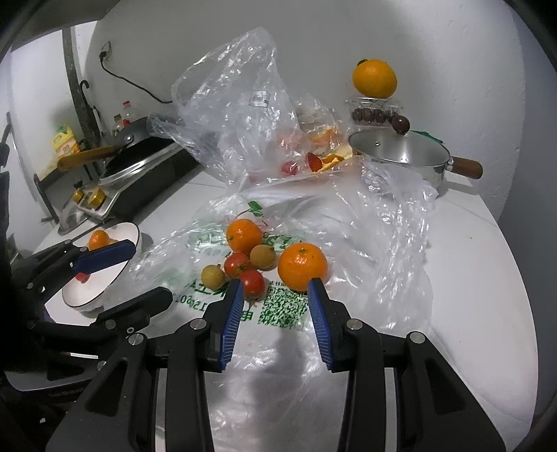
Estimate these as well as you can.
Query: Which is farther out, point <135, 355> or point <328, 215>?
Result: point <328, 215>
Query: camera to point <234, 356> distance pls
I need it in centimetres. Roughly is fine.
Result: 15
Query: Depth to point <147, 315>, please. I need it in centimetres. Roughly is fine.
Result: 11
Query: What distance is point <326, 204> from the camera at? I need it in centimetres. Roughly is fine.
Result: 20
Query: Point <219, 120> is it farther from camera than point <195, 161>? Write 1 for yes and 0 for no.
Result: 0
